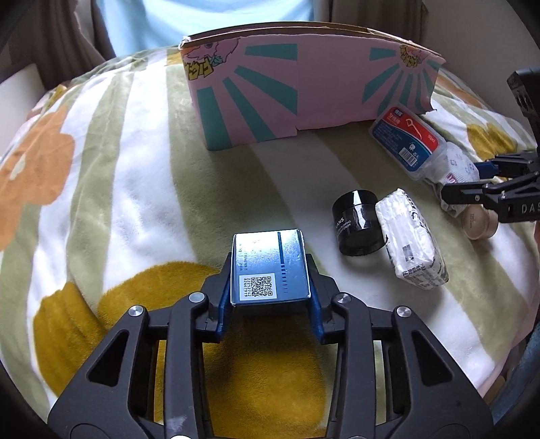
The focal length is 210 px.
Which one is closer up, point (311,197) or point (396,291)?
point (396,291)
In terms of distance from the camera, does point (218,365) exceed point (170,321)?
Yes.
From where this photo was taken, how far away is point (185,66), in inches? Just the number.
4.6
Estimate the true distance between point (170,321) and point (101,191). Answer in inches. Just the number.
6.6
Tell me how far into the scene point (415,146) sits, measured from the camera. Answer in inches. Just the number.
6.1
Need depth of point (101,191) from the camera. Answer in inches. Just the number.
6.0
